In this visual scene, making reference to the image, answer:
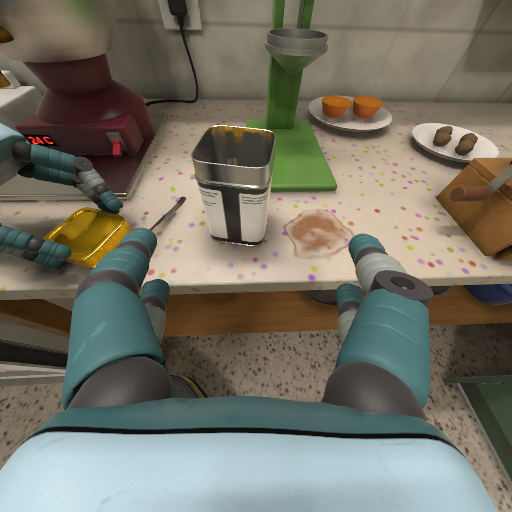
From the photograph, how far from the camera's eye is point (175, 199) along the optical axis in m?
0.308

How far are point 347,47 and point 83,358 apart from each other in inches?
29.27

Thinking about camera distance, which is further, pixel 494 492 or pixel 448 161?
pixel 494 492

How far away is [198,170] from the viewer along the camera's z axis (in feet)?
0.582

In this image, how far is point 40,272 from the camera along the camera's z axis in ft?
0.756

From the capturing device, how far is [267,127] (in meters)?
0.419

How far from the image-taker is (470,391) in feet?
2.820

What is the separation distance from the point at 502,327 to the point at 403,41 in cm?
147.8

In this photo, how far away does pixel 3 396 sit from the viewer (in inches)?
33.19

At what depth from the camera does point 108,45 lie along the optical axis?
0.299 meters

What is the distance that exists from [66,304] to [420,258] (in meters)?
0.843

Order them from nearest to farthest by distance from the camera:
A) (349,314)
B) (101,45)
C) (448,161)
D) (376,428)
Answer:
(376,428) → (349,314) → (101,45) → (448,161)

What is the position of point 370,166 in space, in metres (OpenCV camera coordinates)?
(0.222, -0.174, 0.375)

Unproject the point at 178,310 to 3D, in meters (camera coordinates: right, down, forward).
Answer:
(-0.309, 0.217, 0.771)

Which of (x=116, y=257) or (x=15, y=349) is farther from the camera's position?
(x=15, y=349)

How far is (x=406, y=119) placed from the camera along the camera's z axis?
1.650ft

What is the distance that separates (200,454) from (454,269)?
13.50 inches

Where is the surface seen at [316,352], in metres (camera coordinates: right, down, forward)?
(0.304, 0.485, 0.971)

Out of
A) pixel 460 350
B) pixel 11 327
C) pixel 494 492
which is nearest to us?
pixel 11 327

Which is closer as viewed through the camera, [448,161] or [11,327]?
[448,161]

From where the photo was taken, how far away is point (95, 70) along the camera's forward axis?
0.305 meters

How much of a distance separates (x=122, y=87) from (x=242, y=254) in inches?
15.62

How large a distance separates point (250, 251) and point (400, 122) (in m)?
0.555
